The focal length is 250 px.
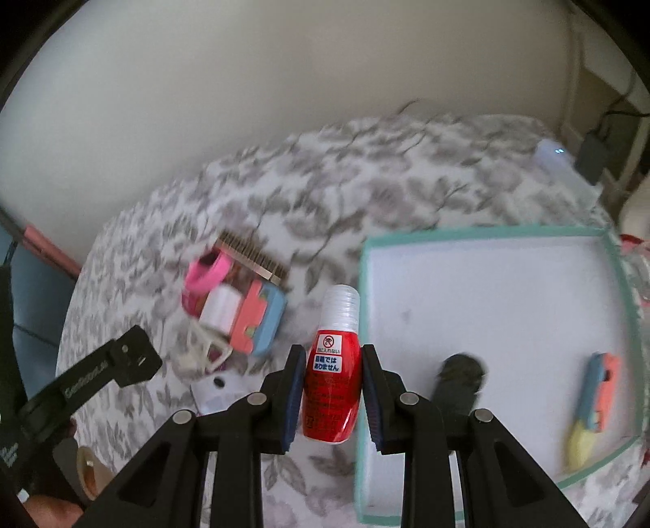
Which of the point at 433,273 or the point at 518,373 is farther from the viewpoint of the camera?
the point at 433,273

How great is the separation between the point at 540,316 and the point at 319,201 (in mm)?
269

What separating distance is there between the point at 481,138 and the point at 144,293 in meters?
0.580

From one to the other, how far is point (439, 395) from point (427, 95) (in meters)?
0.457

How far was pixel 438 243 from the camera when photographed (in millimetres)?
208

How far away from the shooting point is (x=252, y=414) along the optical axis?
0.068m

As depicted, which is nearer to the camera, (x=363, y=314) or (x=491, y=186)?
(x=363, y=314)

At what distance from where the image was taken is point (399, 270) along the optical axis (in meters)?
0.222

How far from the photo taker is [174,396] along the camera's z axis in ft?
0.765

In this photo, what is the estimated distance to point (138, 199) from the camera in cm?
53.2

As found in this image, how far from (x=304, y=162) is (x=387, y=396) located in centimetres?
34.6

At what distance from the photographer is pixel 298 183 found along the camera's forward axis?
1.042 feet

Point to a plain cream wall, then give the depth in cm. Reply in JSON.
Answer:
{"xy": [244, 81], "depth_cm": 31.9}

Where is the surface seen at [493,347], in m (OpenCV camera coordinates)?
(0.134, 0.050, 0.169)

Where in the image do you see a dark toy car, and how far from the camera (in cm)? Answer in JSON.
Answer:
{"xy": [459, 384], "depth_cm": 14.6}

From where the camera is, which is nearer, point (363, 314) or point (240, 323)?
point (363, 314)

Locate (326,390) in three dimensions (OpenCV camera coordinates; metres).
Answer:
(-0.001, 0.043, 0.096)

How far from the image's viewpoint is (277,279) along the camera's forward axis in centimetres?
24.3

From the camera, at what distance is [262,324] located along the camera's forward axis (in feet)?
0.727
